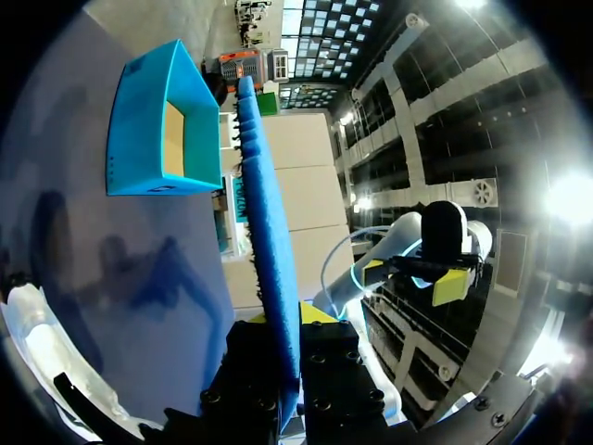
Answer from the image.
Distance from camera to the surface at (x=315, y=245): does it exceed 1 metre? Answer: yep
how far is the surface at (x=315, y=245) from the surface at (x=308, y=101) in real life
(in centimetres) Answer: 692.9
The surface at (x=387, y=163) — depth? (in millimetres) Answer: 5207
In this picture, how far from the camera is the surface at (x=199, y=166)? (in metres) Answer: 0.573
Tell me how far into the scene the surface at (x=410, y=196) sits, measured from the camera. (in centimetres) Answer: 441.0
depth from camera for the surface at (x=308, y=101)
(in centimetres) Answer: 672.7
